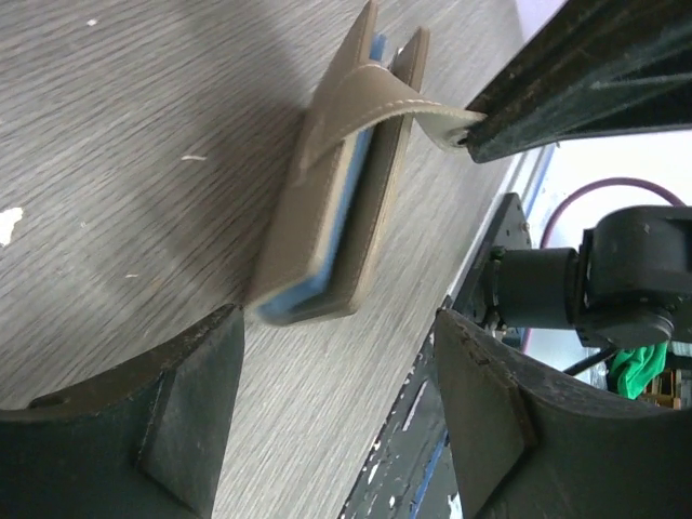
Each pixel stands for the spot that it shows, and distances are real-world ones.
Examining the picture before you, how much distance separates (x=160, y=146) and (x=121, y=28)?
1.51 inches

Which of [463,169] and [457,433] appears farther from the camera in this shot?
[463,169]

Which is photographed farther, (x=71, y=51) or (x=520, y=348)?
(x=520, y=348)

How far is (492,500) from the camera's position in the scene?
9.2cm

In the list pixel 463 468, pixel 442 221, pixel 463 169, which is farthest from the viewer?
pixel 463 169

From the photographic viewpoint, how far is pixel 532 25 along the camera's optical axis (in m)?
0.506

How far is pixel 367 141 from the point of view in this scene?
0.473 feet

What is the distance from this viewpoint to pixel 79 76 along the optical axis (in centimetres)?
14.0

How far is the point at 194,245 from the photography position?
169 millimetres

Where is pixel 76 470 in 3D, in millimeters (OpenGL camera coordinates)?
(-34, -26, -58)

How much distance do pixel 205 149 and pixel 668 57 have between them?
0.480 ft

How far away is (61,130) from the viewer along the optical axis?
5.32 inches

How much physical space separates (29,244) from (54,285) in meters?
0.013

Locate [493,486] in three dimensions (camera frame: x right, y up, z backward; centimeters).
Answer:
(2.9, -4.4, -9.1)

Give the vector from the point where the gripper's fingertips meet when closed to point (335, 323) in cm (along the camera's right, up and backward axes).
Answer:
(-0.3, -1.3, -8.3)

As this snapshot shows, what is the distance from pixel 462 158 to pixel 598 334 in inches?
6.23

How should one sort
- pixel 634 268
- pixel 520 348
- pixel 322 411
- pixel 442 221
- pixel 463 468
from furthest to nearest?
1. pixel 520 348
2. pixel 442 221
3. pixel 634 268
4. pixel 322 411
5. pixel 463 468

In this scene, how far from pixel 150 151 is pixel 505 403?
0.442 feet

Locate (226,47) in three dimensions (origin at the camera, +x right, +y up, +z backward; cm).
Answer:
(-4.7, 8.4, -18.4)

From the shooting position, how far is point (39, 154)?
0.131 metres

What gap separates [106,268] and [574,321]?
0.964ft

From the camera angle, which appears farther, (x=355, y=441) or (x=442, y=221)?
(x=442, y=221)

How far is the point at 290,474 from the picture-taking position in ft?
0.666

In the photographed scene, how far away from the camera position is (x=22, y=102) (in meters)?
0.128

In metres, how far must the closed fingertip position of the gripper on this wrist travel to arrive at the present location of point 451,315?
0.036

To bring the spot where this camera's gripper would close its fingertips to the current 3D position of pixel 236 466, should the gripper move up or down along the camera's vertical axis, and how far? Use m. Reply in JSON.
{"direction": "down", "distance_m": 0.062}

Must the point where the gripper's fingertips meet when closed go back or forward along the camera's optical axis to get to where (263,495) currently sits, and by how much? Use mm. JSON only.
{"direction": "forward", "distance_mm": 41}
